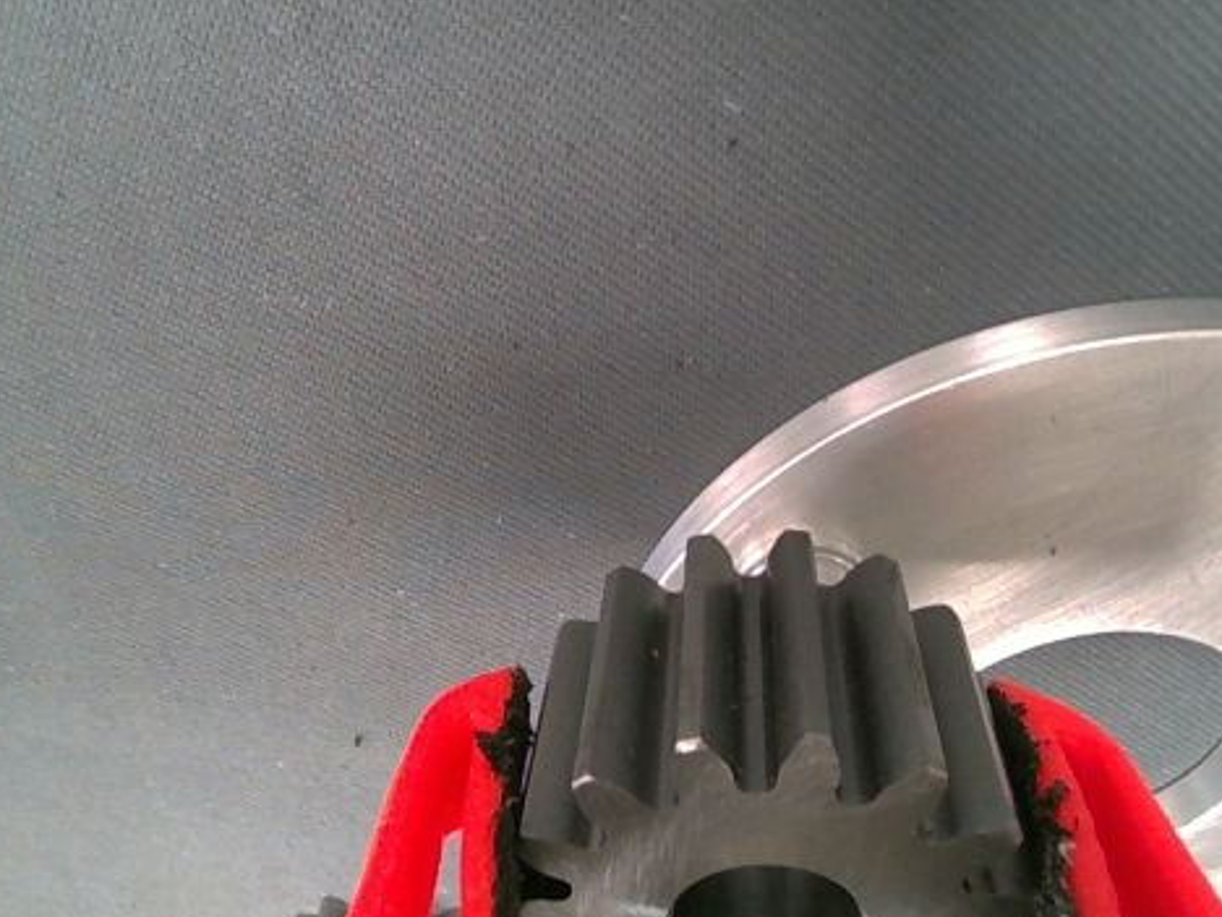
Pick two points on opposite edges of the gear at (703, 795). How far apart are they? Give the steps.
Physical size ≈ 3.6 cm
Endpoints: (525, 801), (1005, 787)
Apparent size = √((1005 - 525)² + (801 - 787)²) = 480 px
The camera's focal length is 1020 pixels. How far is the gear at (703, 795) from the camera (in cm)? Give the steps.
Distance from the camera = focal length · physical size / apparent size = 1020 · 3.6 / 480 = 7.7 cm
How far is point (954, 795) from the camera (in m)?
0.076
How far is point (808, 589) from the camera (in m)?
0.086
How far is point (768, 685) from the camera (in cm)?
7.9
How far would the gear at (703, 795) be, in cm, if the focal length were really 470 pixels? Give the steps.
Distance from the camera = focal length · physical size / apparent size = 470 · 3.6 / 480 = 3.5 cm
